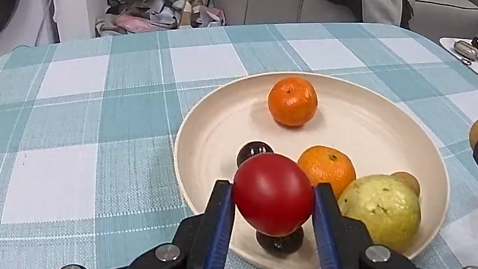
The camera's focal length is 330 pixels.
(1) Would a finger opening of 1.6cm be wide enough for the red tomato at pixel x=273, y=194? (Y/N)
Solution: N
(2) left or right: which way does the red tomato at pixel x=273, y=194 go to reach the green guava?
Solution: Right
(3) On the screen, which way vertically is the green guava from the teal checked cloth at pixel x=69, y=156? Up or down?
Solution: Down
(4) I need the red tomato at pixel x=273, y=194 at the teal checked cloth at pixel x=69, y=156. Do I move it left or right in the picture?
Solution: Left
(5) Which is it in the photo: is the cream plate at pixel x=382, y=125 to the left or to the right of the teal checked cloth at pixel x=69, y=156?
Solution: Right
